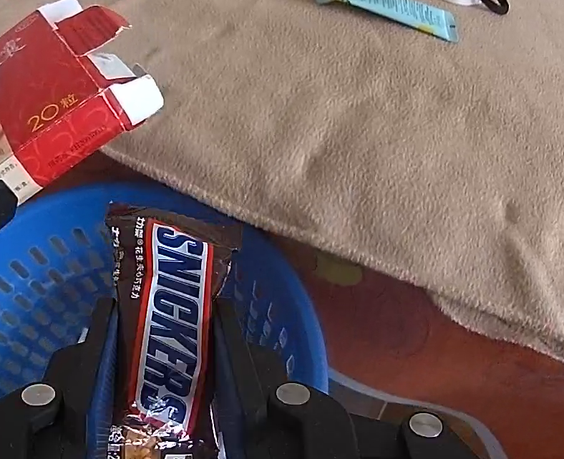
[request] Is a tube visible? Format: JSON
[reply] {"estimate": true}
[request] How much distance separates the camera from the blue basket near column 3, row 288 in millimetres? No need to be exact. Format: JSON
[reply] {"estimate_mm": 260}
